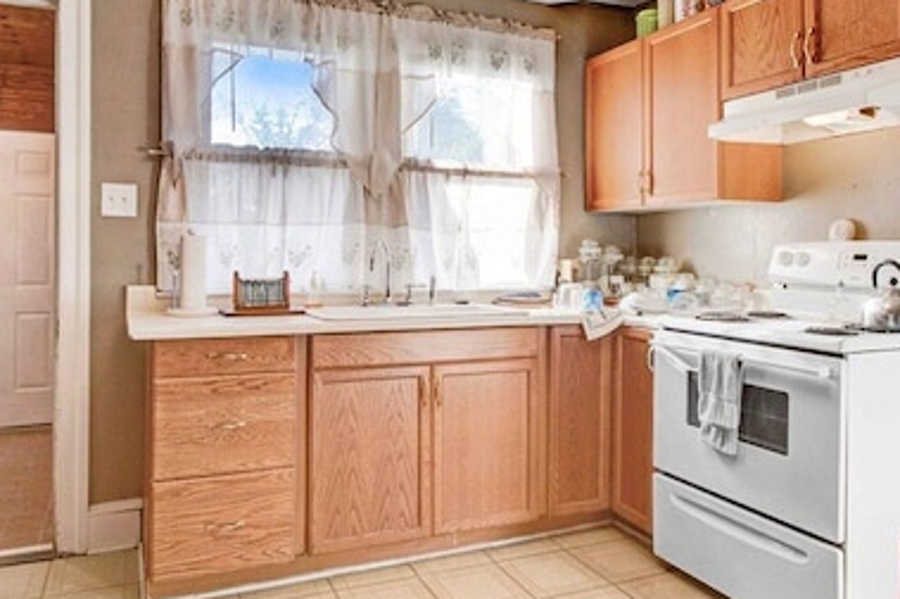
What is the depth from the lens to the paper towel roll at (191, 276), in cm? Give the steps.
Opposite edges: (193, 233), (193, 311)
True size across the line of sight ≈ 28.8 cm
Size in the image = 311 − 233 = 78 px
Focal length ≈ 720 px
Depth = focal length × true size ÷ size in the image = 720 × 28.8 ÷ 78 = 265.8 cm
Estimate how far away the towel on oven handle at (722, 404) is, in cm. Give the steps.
Opposite edges: (718, 351), (718, 454)
True size across the line of sight ≈ 32.6 cm
Size in the image = 454 − 351 = 103 px
Depth = focal length × true size ÷ size in the image = 720 × 32.6 ÷ 103 = 227.9 cm
